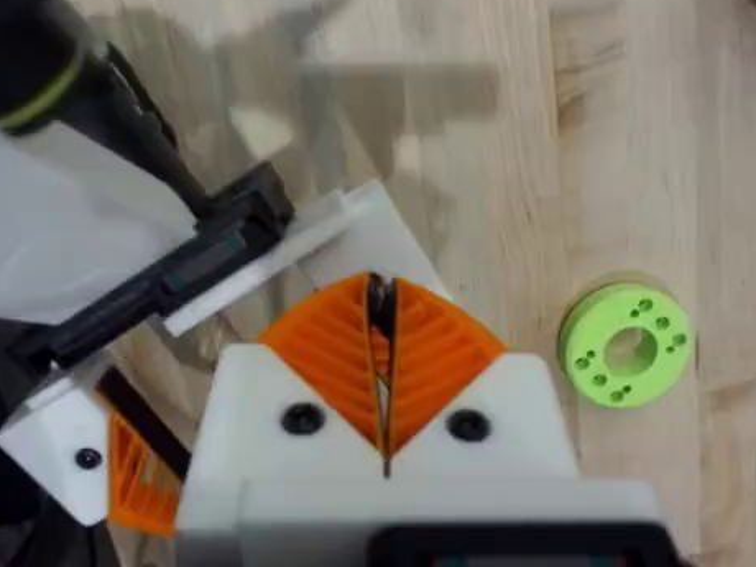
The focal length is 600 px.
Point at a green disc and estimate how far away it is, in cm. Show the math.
Position in the image: (623, 345)
Endpoints: (567, 317), (680, 373)
Size in pixels = sqrt((680 - 567)^2 + (373 - 317)^2) = 126 px
Actual size ≈ 9.0 cm
Distance = focal length * actual size / size in pixels = 600 * 9.0 / 126 = 42.9 cm
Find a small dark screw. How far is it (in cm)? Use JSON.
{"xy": [303, 416], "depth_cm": 14.0}
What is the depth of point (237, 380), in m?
0.149
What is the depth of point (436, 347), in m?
0.166
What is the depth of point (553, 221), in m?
0.401
